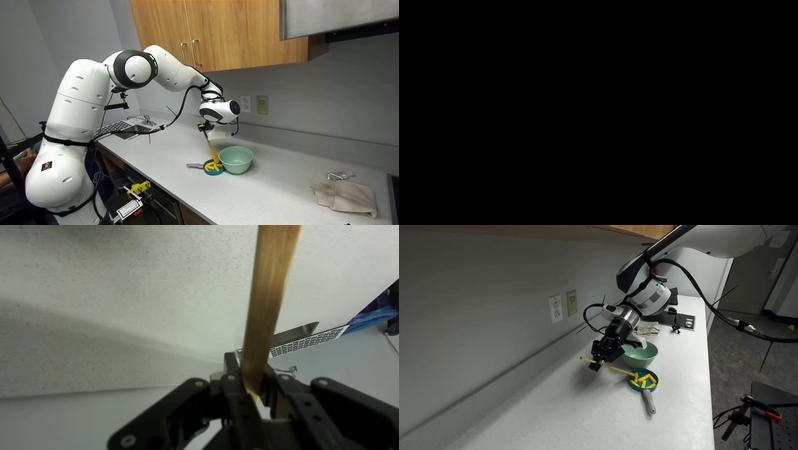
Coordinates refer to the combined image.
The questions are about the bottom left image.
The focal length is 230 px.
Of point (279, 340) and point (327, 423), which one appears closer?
point (327, 423)

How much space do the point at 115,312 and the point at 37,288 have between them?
114 millimetres

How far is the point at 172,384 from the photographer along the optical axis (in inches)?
24.62

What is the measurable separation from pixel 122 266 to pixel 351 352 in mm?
2075

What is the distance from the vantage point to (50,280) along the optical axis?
0.792ft

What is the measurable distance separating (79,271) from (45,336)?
0.14 metres

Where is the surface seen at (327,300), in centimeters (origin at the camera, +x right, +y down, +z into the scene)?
(33.1, -9.9, 59.6)

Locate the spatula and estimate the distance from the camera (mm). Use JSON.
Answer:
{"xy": [269, 278], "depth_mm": 95}

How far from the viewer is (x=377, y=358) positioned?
70.20 inches

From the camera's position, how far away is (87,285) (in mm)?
268

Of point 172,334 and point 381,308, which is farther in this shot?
point 381,308

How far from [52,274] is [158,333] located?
0.28 m

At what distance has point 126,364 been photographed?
0.47m

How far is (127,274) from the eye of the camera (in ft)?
0.87

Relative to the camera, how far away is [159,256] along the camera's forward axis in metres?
0.25

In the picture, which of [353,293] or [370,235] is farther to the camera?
[353,293]

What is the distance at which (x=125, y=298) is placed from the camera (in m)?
0.32

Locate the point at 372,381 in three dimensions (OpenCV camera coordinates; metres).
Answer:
(1.320, 0.331, 1.753)
